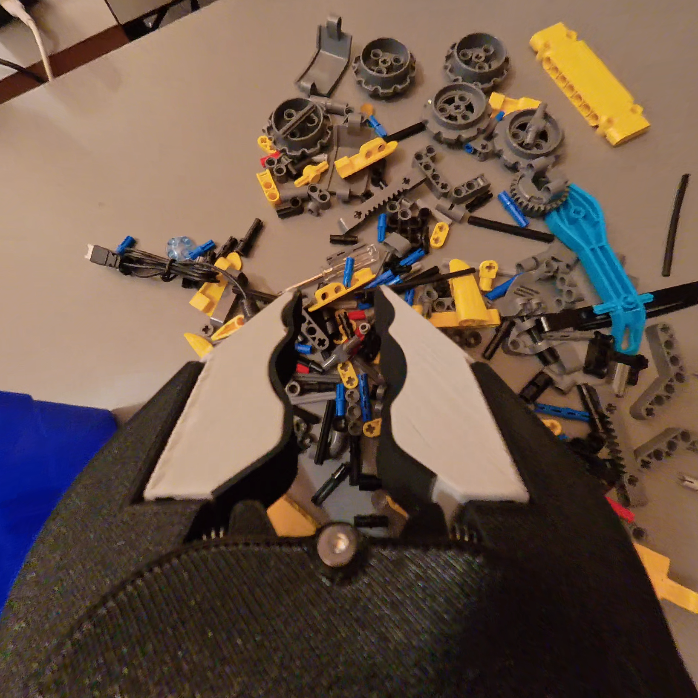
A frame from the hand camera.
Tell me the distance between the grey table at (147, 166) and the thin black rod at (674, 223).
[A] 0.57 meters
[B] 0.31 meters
[B]
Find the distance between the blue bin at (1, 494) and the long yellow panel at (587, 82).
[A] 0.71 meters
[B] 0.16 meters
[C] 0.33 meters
[C]
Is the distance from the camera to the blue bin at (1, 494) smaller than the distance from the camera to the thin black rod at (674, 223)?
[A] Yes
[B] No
[A]
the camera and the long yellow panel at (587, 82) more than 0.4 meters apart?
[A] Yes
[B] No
[B]
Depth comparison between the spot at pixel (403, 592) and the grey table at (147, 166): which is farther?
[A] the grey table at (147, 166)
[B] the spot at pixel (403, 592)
[A]
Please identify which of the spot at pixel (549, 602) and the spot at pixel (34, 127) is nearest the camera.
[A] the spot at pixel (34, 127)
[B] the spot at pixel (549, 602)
[B]
